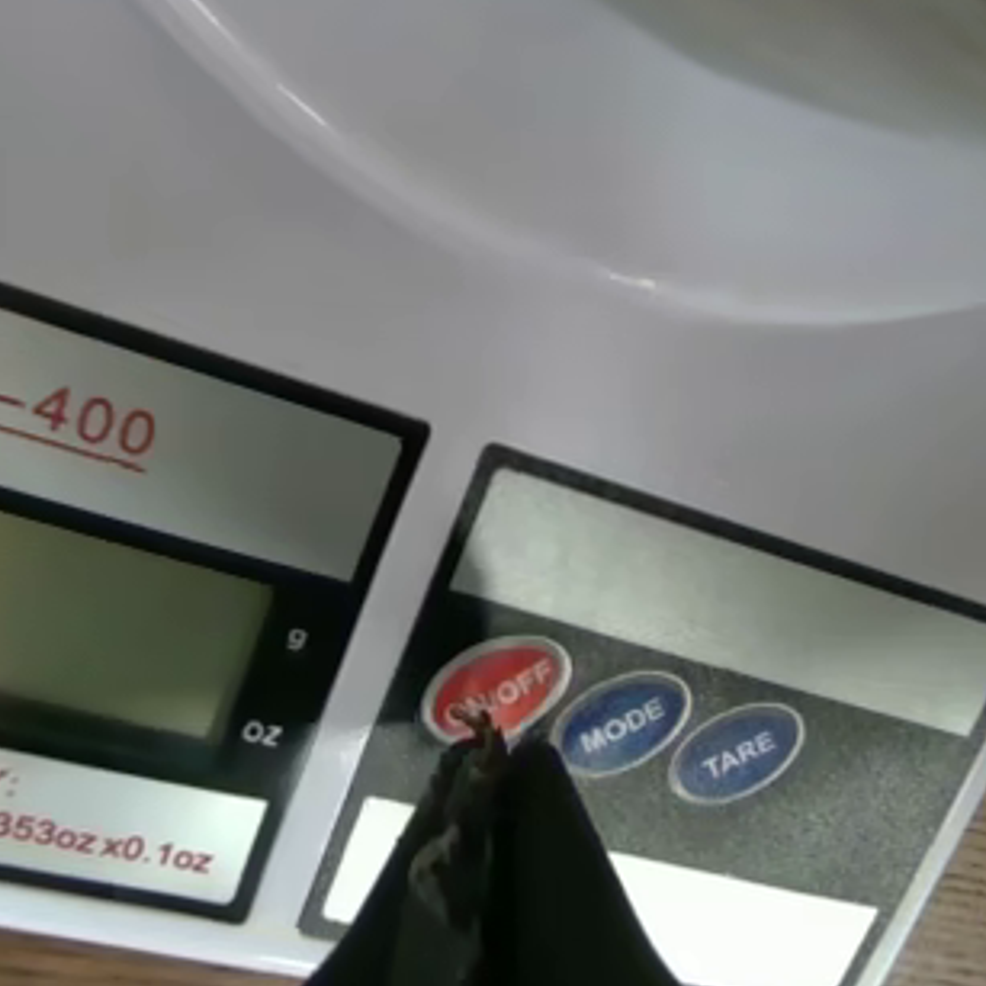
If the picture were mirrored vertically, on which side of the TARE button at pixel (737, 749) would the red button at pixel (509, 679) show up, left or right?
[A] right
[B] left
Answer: B
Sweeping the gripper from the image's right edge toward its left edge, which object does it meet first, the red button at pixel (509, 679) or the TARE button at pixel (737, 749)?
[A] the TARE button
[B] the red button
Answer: A
